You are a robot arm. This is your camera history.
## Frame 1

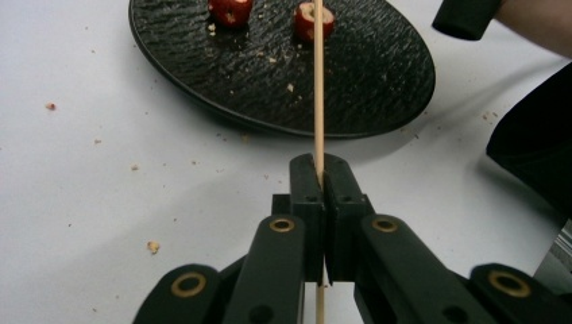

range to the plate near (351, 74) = 20.3 cm
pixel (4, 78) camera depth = 15.0 cm
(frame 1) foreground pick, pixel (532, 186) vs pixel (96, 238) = Pixel (96, 238)
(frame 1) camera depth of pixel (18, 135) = 13.4 cm
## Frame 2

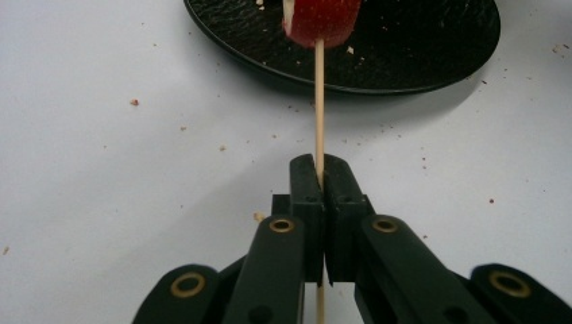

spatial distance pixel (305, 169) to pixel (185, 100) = 9.7 cm
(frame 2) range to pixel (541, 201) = 14.4 cm
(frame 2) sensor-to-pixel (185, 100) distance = 16.0 cm
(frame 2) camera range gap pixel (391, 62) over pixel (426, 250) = 10.9 cm
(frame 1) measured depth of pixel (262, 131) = 16.8 cm
